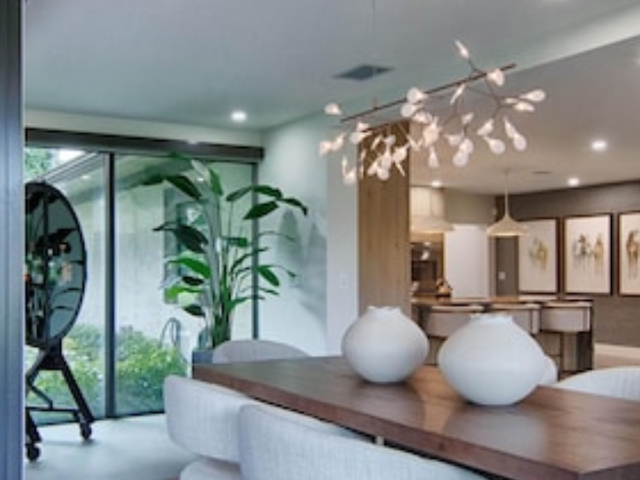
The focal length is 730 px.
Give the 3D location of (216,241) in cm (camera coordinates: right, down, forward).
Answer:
(-89, 1, 613)

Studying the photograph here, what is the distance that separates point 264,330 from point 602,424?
182 inches

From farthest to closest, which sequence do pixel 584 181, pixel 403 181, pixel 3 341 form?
pixel 584 181
pixel 403 181
pixel 3 341

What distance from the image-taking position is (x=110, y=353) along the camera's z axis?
237 inches

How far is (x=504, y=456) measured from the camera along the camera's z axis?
72.9 inches

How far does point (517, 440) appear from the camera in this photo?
199 cm

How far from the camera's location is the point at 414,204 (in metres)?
10.2

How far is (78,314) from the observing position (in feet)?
17.6

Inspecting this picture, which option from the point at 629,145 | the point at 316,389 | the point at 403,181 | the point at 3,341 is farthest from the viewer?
the point at 629,145

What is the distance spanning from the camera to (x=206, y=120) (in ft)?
20.4

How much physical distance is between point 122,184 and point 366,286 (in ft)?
7.48

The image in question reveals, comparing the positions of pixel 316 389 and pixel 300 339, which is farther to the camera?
pixel 300 339

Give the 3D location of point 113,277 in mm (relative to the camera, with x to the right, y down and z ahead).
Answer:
(-1760, 320, 6043)

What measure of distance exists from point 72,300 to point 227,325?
1.33 meters

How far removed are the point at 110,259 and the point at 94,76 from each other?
173cm

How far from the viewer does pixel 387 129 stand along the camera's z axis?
5415 millimetres

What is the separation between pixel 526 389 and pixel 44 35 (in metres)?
3.18

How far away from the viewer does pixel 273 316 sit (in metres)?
6.52

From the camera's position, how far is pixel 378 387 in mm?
2911

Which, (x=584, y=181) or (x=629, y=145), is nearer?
(x=629, y=145)

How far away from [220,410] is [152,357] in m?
3.99

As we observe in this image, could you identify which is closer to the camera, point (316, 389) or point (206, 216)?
point (316, 389)

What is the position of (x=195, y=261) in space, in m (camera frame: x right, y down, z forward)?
(-0.98, 0.17, 5.62)
